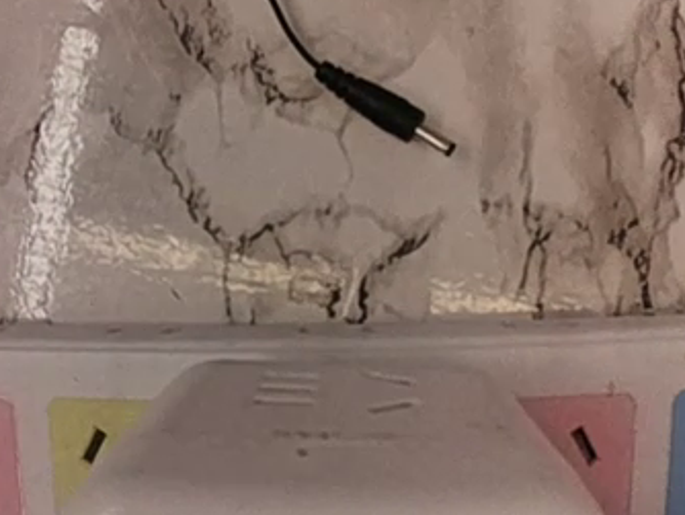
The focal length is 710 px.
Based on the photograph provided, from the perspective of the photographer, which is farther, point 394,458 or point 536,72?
point 536,72

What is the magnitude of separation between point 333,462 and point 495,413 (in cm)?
2.7

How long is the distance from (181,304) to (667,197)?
0.118 meters

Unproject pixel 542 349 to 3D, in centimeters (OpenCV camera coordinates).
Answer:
(3.8, 1.7, 13.0)

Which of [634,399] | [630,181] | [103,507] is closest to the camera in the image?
[103,507]

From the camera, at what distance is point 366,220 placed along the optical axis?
6.33 inches

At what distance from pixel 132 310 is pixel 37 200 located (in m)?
0.037

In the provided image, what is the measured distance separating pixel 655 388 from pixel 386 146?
79mm

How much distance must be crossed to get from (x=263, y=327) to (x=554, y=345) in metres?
0.063

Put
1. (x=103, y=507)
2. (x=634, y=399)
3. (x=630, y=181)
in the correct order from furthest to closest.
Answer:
(x=630, y=181) → (x=634, y=399) → (x=103, y=507)

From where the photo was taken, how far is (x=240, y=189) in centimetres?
16.3

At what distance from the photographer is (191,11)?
163 mm

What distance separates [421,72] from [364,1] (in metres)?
0.022

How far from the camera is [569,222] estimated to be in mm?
158

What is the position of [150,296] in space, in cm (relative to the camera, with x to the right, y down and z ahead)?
(-4.5, 0.9, 16.4)

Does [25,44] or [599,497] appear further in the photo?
[25,44]

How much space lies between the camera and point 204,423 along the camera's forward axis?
0.079 meters

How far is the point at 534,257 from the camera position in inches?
6.25

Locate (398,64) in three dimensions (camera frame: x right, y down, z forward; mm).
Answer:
(13, -45, 161)

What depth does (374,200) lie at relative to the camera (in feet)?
0.527

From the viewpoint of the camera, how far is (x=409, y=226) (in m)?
0.160

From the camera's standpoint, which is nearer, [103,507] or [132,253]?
[103,507]

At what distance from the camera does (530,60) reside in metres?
0.159
